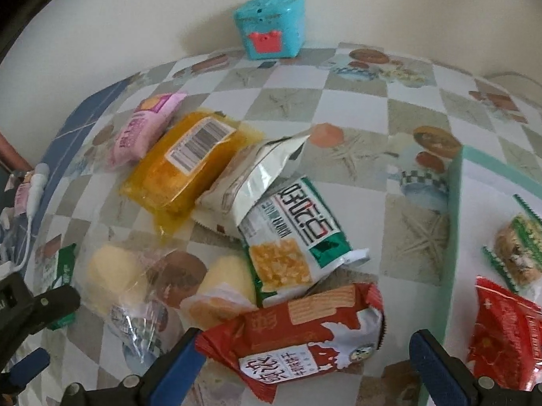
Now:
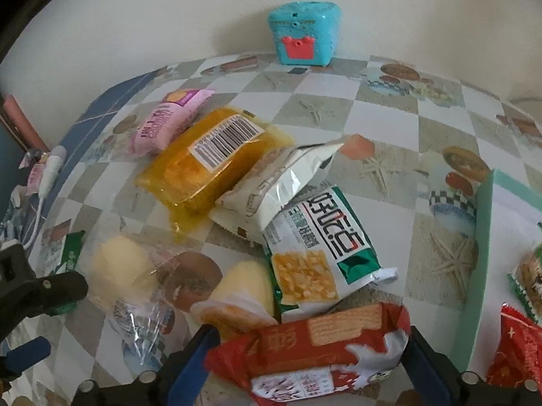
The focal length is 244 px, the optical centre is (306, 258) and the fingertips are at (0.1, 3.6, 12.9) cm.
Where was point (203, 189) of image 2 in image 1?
[182, 192]
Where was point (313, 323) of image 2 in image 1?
[291, 306]
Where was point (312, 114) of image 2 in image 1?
[282, 107]
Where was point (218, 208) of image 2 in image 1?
[198, 208]
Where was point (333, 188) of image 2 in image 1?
[302, 178]
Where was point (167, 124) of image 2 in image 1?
[143, 132]
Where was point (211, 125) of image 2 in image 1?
[183, 131]
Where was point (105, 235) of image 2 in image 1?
[95, 245]
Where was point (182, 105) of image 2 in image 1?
[156, 112]
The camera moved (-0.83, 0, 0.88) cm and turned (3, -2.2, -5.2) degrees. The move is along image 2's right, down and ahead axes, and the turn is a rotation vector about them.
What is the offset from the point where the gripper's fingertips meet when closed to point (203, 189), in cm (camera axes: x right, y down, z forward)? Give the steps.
Match in image 1: (182, 192)
Lens distortion: too large to triangulate
Depth ≈ 14.3 cm
Right of the camera ≈ -6.6 cm
Down from the camera ≈ -4.5 cm
Offset = (right, down, depth) - fingertips = (-6.6, -4.5, 14.3) - (0.1, 3.6, 12.9) = (-6.7, -8.1, 1.4) cm
Is that point where the fingertips would close? no
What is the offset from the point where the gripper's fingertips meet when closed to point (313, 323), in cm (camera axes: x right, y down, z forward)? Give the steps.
Match in image 1: (291, 306)
Lens distortion: small
Corrected for the turn = (291, 306) rotated by (-3, 2.2, 5.2) degrees = (295, 318)
Parallax in x = 295 - 313 = -18 px
Pixels from centre = 295 - 306 = -11 px
Depth = (focal length · move right - pixels from centre · move ahead) / parallax = (244 · (-0.83) - (-11) · 0.88) / (-18) = (-202.52 - (-9.68)) / (-18) = -192.84 / (-18) = 10.7 cm
Right of the camera = (x - centre x) · depth / focal length = (313 - 306) · 10.7 / 244 = 0.3 cm
Down from the camera = (y - centre y) · depth / focal length = (323 - 258) · 10.7 / 244 = 2.9 cm
Offset = (right, down, depth) - fingertips = (0.3, 2.9, 10.7) - (0.1, 3.6, 12.9) = (0.2, -0.7, -2.2) cm
Is that point where the fingertips would close? maybe
